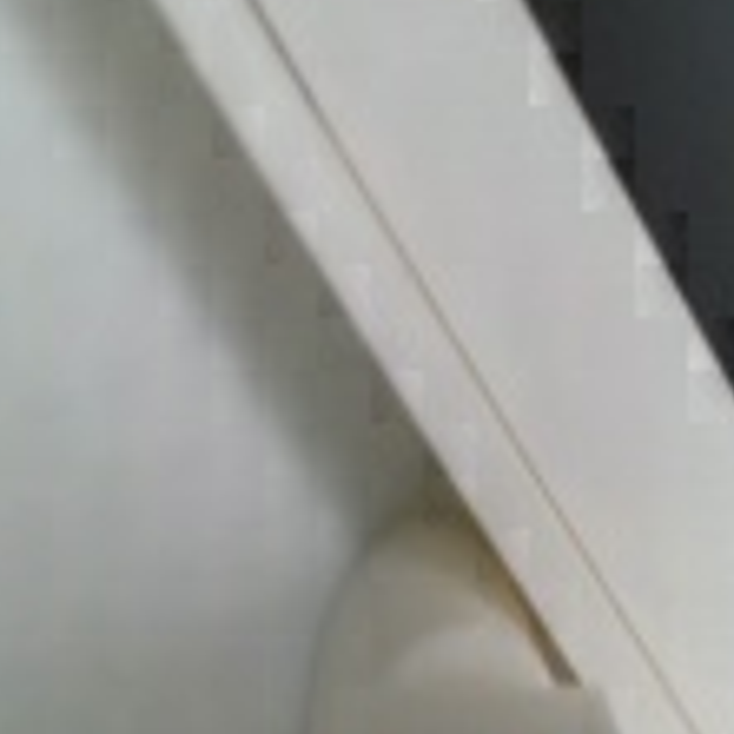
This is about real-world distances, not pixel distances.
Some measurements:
A straight line from the spot at (664,175) to the spot at (142,552) would be 7.7 cm long.
From the viewpoint of this photo, the spot at (413,175) is 11.3 cm away.
Seen from the camera, the spot at (664,175) lies at a depth of 14.6 cm.
